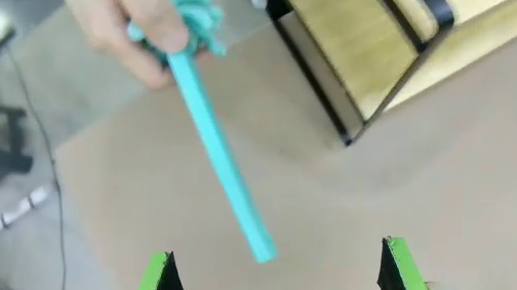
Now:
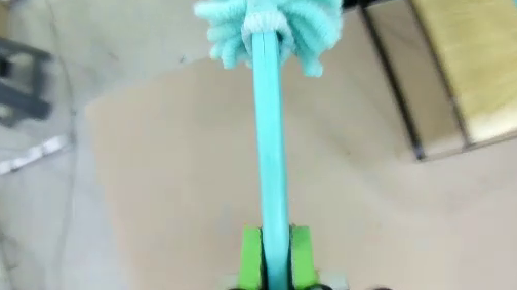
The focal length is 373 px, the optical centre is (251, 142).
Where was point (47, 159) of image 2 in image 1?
[37, 209]
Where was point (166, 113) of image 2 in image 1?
[123, 145]
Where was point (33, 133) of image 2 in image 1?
[19, 187]
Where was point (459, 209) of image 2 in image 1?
[393, 183]
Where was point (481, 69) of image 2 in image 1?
[363, 55]
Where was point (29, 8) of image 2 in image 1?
out of view
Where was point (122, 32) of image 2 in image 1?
[87, 78]
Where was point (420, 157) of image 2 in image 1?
[348, 142]
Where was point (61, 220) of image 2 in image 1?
[59, 266]
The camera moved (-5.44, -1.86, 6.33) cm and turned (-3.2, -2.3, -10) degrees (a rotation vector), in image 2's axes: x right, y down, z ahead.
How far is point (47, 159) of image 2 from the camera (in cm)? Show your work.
Match in image 1: (37, 209)
Lens distortion: too large to triangulate
Depth ≈ 150.6 cm
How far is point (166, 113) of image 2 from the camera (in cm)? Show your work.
Match in image 1: (123, 145)
Lens distortion: too large to triangulate
Depth ≈ 46.8 cm
